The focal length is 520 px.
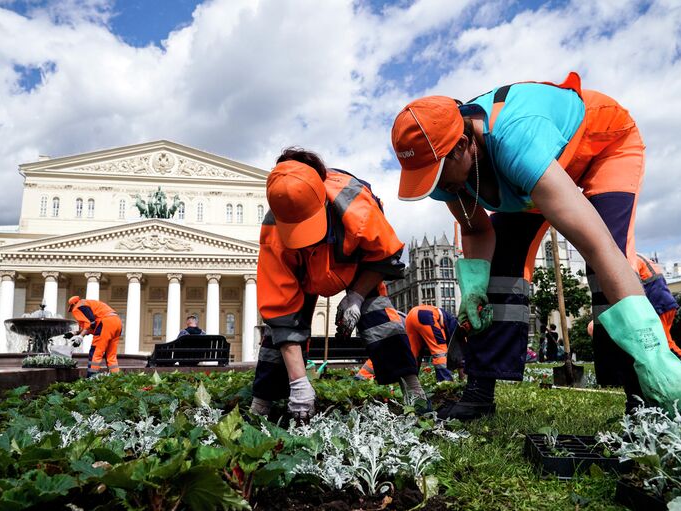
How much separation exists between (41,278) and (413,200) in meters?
53.9

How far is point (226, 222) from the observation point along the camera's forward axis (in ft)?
191

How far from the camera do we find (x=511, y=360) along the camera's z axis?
120 inches

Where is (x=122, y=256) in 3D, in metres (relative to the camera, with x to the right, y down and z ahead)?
(-18.88, 0.09, 45.84)

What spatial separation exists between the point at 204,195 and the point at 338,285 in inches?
2267

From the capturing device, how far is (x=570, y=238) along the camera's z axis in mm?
2049

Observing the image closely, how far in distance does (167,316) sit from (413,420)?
49235 mm

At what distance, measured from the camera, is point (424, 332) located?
762 centimetres

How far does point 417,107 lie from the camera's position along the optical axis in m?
2.38

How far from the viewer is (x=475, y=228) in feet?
10.5

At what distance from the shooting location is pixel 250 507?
1553mm

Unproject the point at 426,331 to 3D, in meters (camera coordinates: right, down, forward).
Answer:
(1.25, 1.10, 7.59)

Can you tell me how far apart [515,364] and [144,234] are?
157ft

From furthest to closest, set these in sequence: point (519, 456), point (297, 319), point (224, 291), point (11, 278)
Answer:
point (224, 291) → point (11, 278) → point (297, 319) → point (519, 456)

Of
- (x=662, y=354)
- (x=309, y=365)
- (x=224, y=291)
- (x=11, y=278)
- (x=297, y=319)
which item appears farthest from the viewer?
(x=224, y=291)

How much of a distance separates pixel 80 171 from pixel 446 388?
5903 centimetres

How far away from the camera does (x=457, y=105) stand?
102 inches

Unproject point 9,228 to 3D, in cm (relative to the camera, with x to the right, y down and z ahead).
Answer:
(-3591, -293, 5764)

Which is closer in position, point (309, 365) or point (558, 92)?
point (558, 92)

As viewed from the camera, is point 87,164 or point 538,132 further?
point 87,164

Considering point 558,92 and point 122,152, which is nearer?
point 558,92

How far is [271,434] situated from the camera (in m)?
2.08

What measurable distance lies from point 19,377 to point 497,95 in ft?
20.2
